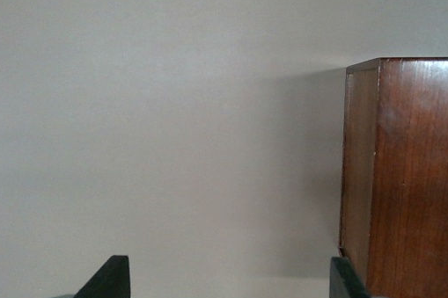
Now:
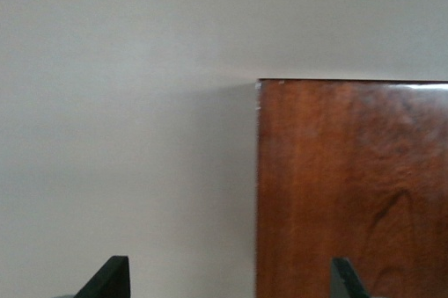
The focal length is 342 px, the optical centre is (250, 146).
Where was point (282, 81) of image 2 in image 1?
[401, 59]
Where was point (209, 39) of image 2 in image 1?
[295, 28]
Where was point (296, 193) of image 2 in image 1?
[410, 161]
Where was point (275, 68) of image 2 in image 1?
[357, 54]
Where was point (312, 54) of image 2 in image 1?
[393, 41]
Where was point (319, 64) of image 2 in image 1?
[399, 49]
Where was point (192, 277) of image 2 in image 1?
[274, 252]
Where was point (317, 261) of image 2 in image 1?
[427, 223]
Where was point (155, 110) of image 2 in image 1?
[243, 95]
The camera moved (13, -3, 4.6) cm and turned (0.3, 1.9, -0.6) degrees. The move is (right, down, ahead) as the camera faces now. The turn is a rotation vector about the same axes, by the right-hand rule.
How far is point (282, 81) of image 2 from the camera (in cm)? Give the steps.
Same point in image 1: (401, 59)
Lens distortion: small
Without the rotation = (401, 59) rotated by (-0.3, -1.9, 0.6) degrees = (388, 64)
Shift in x = 388 - 282 = 106 px
Pixels from centre = 388 - 250 = 138 px
Depth = (focal length * move right - pixels from centre * move ahead) / shift = (342 * 13 - 138 * 4.6) / 106 = (4446 - 634.8) / 106 = 3811.2 / 106 = 36.0 cm
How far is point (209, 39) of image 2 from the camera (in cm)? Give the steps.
Same point in image 1: (295, 28)
Lens distortion: small
Without the rotation = (295, 28) rotated by (-0.3, -1.9, 0.6) degrees = (285, 31)
Shift in x = 285 - 209 = 76 px
Pixels from centre = 285 - 250 = 35 px
Depth = (focal length * move right - pixels from centre * move ahead) / shift = (342 * 13 - 35 * 4.6) / 76 = (4446 - 161) / 76 = 4285 / 76 = 56.4 cm
